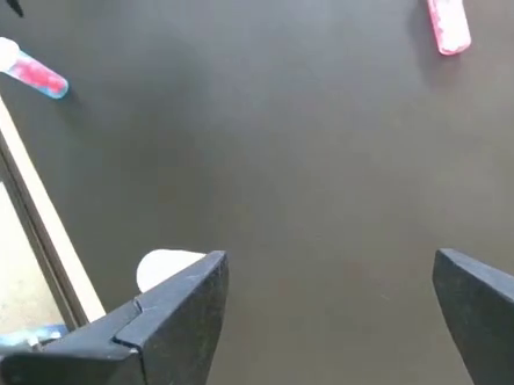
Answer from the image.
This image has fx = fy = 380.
Nudging the white cap located at [2, 50] so it sits nearer the image's vertical centre line means moving it which way, right or left?
[A] right
[B] left
Answer: [A] right
To get the pink bottle located at [457, 40] more centred, should the arm rotate the camera a bit right?
[A] no
[B] yes
Answer: [B] yes
Starting at the middle of the photo, does the path to the pink bottle located at [457, 40] head towards or away from the left border?
[A] away from
[B] towards
Answer: [A] away from
